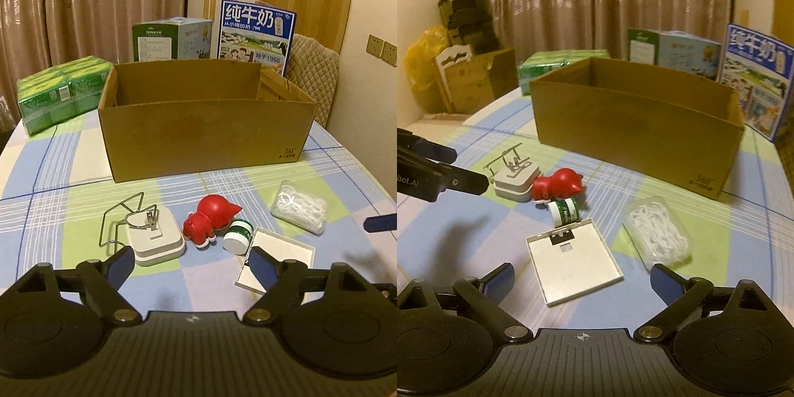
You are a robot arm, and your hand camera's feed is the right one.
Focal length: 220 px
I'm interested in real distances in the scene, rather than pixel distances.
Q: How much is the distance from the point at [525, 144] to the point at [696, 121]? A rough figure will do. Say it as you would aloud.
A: thirty-one centimetres
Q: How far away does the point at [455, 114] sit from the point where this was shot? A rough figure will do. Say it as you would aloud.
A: one hundred twenty-six centimetres
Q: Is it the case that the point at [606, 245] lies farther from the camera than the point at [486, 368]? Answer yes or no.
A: yes
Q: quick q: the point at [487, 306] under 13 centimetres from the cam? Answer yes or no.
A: yes
